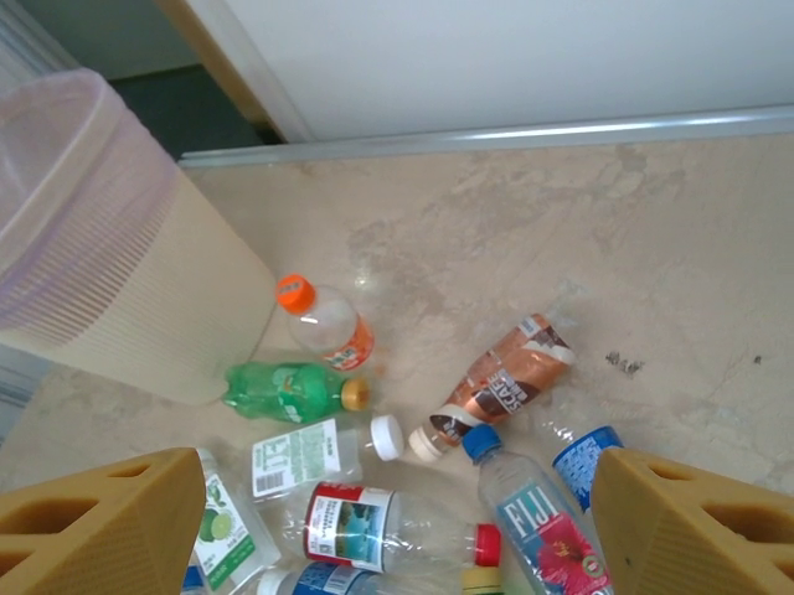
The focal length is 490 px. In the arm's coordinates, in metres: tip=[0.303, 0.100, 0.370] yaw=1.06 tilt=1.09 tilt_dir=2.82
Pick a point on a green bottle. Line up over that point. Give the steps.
Green bottle: at (299, 393)
Spot straight below the gripper: (552, 575)
Gap right in the image ~ -0.214 m
Gap up in the image ~ 0.160 m
Image right, in the arm's axes = (cos(yaw), sin(yaw)) = (cos(1.06), sin(1.06)) = (0.489, 0.872)
Image up, in the arm's axes = (-sin(yaw), cos(yaw)) = (-0.872, 0.489)
Move = gap right * image right + gap up * image up = -0.214 * (0.489, 0.872) + 0.160 * (-0.872, 0.489) = (-0.244, -0.108) m
New position = tip + move = (0.303, 0.100) + (-0.244, -0.108) = (0.059, -0.008) m
Distance to move = sqrt((-0.244)**2 + (-0.108)**2) = 0.267 m
Lined up before moving (within 0.02 m)? 0.267 >= 0.02, so no
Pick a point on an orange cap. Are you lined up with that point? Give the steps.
Orange cap: at (295, 294)
Spot straight below the gripper: (552, 575)
Gap right in the image ~ -0.163 m
Gap up in the image ~ 0.200 m
Image right, in the arm's axes = (cos(yaw), sin(yaw)) = (cos(1.06), sin(1.06)) = (0.489, 0.872)
Image up, in the arm's axes = (-sin(yaw), cos(yaw)) = (-0.872, 0.489)
Move = gap right * image right + gap up * image up = -0.163 * (0.489, 0.872) + 0.200 * (-0.872, 0.489) = (-0.254, -0.044) m
New position = tip + move = (0.303, 0.100) + (-0.254, -0.044) = (0.049, 0.056) m
Distance to move = sqrt((-0.254)**2 + (-0.044)**2) = 0.258 m
Lined up (within 0.02 m)? 0.258 >= 0.02, so no
